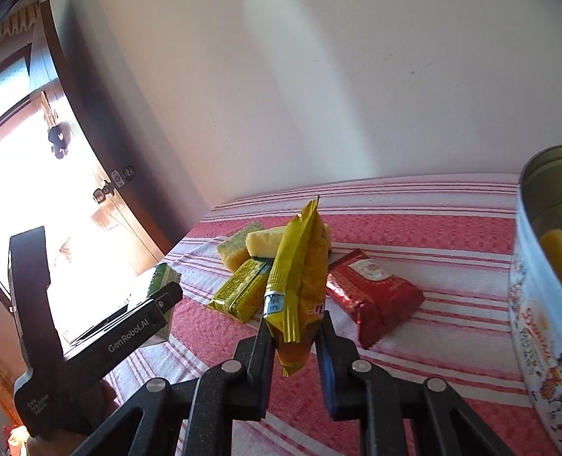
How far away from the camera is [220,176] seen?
0.586 metres

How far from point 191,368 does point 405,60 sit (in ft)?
1.419

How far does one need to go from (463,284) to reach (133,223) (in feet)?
2.884

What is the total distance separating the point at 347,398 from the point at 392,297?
0.108 m

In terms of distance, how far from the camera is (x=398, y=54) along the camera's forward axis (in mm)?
234

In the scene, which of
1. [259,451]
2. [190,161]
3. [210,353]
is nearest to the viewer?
[259,451]

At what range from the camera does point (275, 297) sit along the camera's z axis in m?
0.096

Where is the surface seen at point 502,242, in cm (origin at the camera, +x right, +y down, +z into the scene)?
(20.8, 0.7, 16.8)

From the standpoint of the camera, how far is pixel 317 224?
11.7cm

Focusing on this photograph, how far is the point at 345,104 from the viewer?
12.74 inches

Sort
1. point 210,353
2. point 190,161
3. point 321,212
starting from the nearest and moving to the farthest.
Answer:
point 210,353
point 321,212
point 190,161

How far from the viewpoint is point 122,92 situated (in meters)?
0.567

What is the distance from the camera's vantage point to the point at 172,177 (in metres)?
0.706

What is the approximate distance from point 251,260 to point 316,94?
25.8cm

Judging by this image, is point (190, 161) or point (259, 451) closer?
point (259, 451)

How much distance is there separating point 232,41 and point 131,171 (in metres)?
0.573

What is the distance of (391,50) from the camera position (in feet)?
0.772

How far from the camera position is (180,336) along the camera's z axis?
263mm

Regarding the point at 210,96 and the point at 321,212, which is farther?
the point at 210,96

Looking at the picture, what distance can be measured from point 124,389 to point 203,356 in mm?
134

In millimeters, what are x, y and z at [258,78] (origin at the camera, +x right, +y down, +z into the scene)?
(-39, -251, 365)

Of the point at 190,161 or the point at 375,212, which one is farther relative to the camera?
the point at 190,161

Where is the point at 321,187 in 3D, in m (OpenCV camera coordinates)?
(0.069, -0.071, 0.429)
